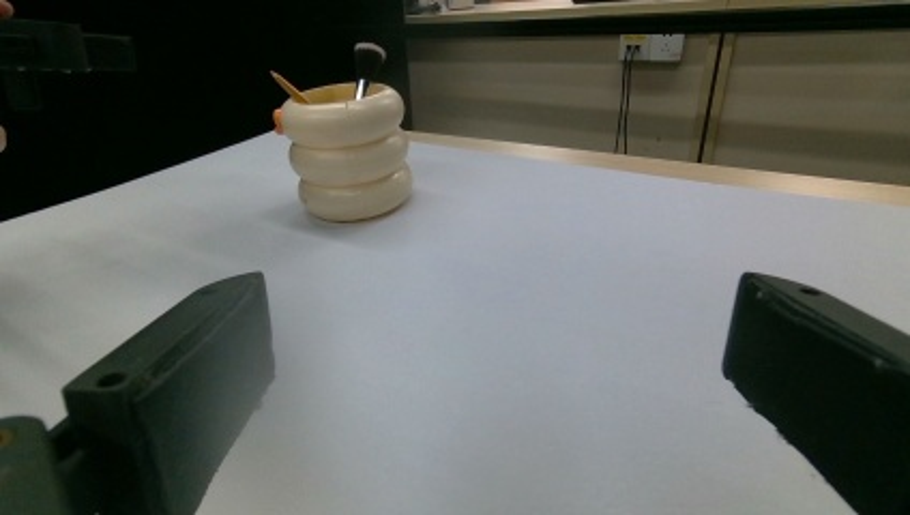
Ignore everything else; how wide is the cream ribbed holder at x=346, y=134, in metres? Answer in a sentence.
The width of the cream ribbed holder at x=346, y=134 is 0.097 m.
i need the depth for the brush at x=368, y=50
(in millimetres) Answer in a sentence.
The brush at x=368, y=50 has a depth from the camera of 403 mm.
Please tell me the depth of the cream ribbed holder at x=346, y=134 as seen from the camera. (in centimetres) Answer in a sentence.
The camera is separated from the cream ribbed holder at x=346, y=134 by 35.4 cm.
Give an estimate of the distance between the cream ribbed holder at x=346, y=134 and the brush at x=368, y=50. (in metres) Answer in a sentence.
The Euclidean distance from the cream ribbed holder at x=346, y=134 to the brush at x=368, y=50 measures 0.099 m.
